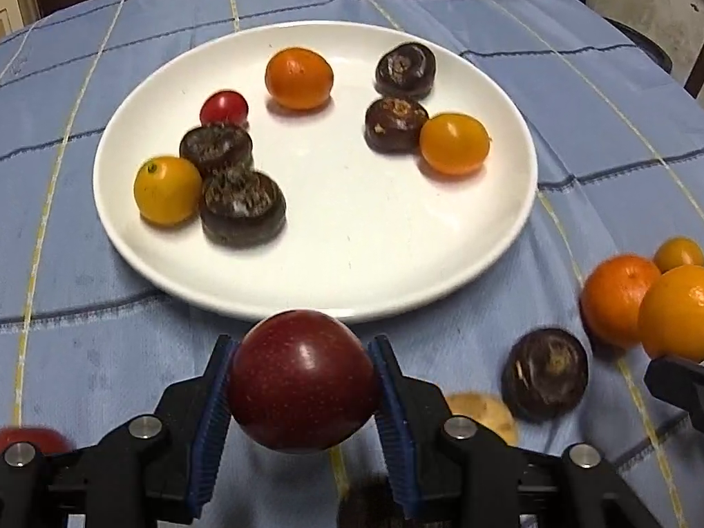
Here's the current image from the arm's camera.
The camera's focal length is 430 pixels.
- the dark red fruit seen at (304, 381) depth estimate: 9.0 centimeters
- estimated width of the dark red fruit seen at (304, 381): 3.5 centimeters
